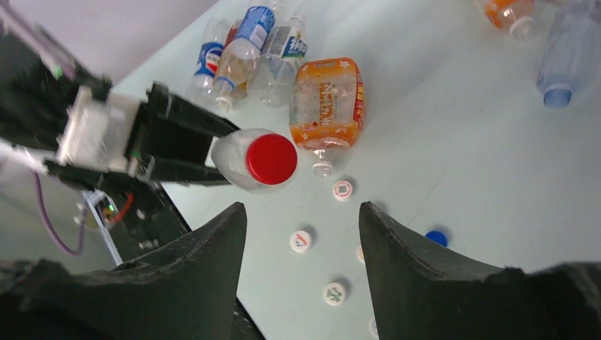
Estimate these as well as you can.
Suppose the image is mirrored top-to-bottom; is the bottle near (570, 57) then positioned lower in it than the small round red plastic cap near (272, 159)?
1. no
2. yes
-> 2
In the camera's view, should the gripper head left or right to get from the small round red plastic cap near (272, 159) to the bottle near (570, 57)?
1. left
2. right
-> 2
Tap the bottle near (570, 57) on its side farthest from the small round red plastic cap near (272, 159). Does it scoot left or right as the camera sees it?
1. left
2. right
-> 1
